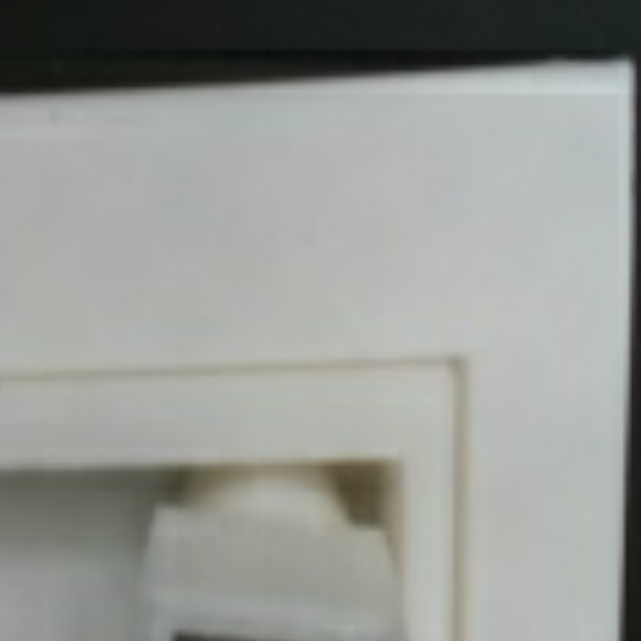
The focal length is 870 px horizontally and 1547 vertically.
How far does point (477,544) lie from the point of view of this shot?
approximately 0.118 metres
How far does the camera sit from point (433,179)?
approximately 0.114 metres
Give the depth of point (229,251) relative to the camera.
approximately 0.113 metres
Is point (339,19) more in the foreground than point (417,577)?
no
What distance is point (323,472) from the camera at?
approximately 0.120 metres
